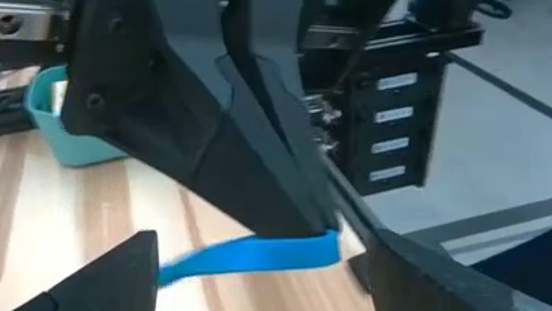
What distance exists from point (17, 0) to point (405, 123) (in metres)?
0.54

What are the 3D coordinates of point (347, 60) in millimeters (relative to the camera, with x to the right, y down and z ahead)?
(29, -40, 210)

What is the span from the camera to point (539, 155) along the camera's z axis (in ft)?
5.99

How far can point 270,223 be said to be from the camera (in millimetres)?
118

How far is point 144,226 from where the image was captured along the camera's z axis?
0.34 meters

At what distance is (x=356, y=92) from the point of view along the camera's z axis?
57.2 cm

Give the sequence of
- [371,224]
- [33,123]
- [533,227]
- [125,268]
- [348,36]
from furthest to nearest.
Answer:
[533,227], [33,123], [371,224], [348,36], [125,268]

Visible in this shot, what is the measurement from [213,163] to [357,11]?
10.0cm

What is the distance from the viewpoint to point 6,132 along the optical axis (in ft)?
1.54

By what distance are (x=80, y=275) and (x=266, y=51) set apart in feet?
0.27

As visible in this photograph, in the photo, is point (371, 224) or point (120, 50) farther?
point (371, 224)

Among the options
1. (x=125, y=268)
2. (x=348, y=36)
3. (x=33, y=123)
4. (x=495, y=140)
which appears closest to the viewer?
(x=125, y=268)

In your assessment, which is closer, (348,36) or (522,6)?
(348,36)

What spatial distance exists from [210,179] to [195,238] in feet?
0.70

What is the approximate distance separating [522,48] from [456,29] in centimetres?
233.9

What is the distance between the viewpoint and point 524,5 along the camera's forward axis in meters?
3.24

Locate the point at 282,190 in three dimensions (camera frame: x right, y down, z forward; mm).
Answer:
(1, 8, 113)

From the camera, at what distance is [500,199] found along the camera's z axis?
162.5 centimetres

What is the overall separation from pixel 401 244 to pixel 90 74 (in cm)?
8.8

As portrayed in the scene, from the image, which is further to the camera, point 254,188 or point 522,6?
point 522,6

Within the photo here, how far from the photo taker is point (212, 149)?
0.12 m

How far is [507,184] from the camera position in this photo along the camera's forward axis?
5.555 ft

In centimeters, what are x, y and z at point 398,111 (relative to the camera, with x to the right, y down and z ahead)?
(14.4, -5.2, 60.1)
